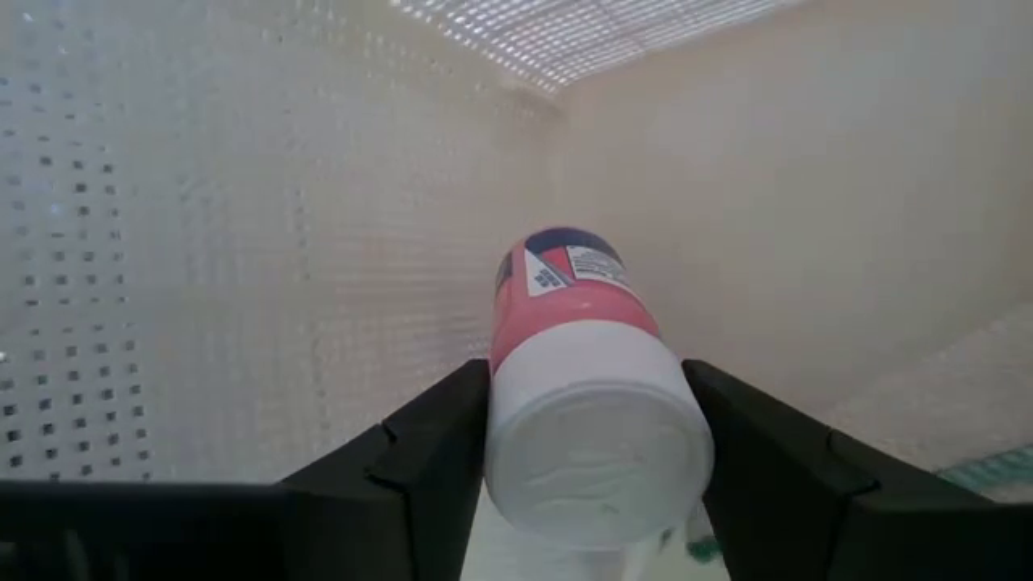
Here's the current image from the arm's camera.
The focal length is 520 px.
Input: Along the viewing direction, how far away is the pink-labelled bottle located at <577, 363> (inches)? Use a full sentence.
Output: From where the picture was taken, the pink-labelled bottle located at <577, 363> is about 3.3 in away.
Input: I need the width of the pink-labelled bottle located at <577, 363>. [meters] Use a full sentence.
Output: For the pink-labelled bottle located at <577, 363>, the width is 0.034 m.
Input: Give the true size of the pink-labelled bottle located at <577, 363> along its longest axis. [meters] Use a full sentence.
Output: At its longest, the pink-labelled bottle located at <577, 363> measures roughly 0.065 m.
